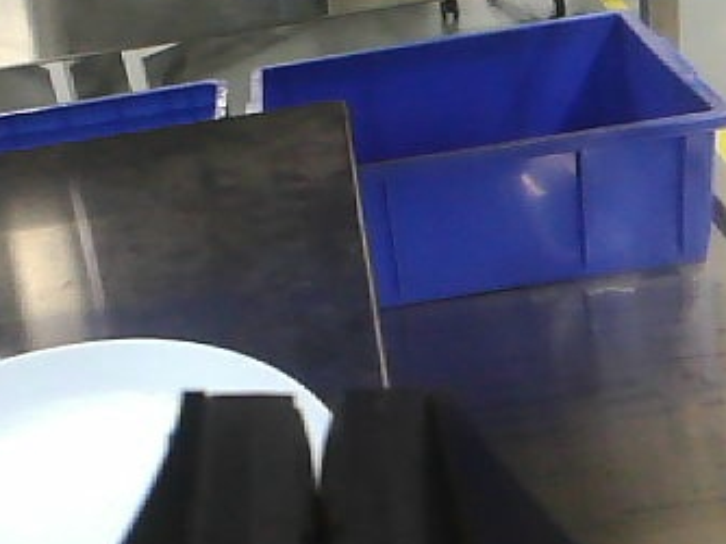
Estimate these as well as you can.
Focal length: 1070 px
Between the spot at pixel (x=270, y=144) and the spot at pixel (x=403, y=164), which is nearer the lens?
A) the spot at pixel (x=403, y=164)
B) the spot at pixel (x=270, y=144)
Answer: B
Please estimate how far the spot at pixel (x=642, y=81) lies from the spot at pixel (x=635, y=236).
A) 327 millimetres
B) 194 millimetres
Answer: B
what's the real distance the spot at pixel (x=270, y=144) to the spot at pixel (x=331, y=405)
A) 216 millimetres
B) 312 millimetres
Answer: A
I want to know how far the spot at pixel (x=635, y=236) is from the camera.
A) 1147 millimetres
B) 2118 millimetres
Answer: A
Please give distance of the spot at pixel (x=403, y=164) from the spot at pixel (x=644, y=338).
A) 154 millimetres
B) 84 millimetres
C) 283 millimetres
Answer: C
What's the distance to the spot at pixel (x=644, y=338) from the camera position?
A) 4777 millimetres
B) 2900 millimetres
C) 1760 millimetres
D) 1068 millimetres
Answer: D
From this vantage point, how far off is the spot at pixel (x=642, y=81)?
A) 1224 millimetres
B) 669 millimetres
C) 2239 millimetres
Answer: A
the camera and the spot at pixel (x=331, y=405) less than 480 millimetres apart?
A) No
B) Yes
Answer: B
